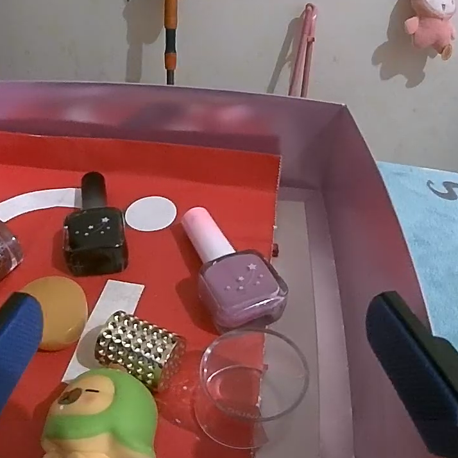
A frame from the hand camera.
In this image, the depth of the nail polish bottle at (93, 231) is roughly twenty centimetres.
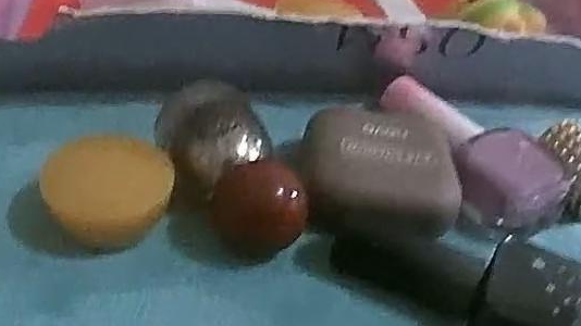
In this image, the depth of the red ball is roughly eighteen centimetres.
